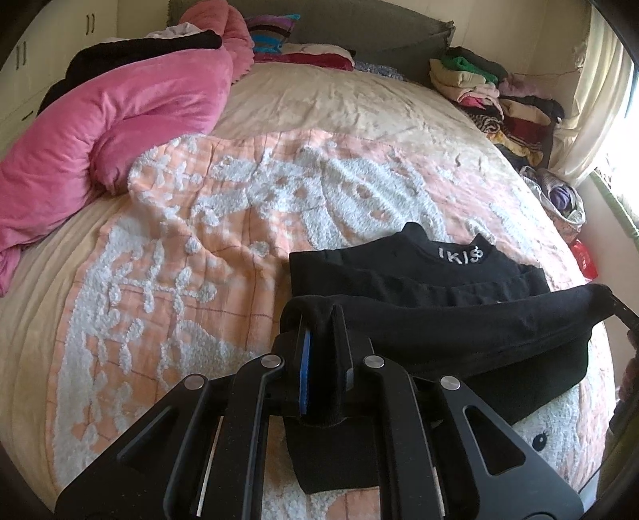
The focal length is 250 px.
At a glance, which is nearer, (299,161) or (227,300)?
(227,300)

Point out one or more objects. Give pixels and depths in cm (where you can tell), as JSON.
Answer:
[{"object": "white-lettered collar", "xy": [459, 253], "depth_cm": 28.2}, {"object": "pink duvet", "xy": [100, 120]}]

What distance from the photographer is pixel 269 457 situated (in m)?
0.13

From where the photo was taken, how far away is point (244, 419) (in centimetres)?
5.0

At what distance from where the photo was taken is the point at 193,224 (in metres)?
0.26

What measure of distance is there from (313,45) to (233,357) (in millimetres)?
1681

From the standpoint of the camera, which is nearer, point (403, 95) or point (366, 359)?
point (366, 359)

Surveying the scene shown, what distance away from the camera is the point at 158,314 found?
18.6cm

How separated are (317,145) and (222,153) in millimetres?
166

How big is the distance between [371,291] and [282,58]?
148.0 centimetres

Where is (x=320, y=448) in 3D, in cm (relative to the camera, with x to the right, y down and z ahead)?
(0.1, 13.8, 13.7)

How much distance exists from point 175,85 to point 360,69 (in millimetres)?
1346

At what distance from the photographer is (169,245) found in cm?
22.7

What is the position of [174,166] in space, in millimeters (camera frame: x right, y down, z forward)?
(-213, -132, 301)

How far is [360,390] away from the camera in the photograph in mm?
66

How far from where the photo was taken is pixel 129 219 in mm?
248

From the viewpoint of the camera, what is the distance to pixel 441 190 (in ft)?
1.31
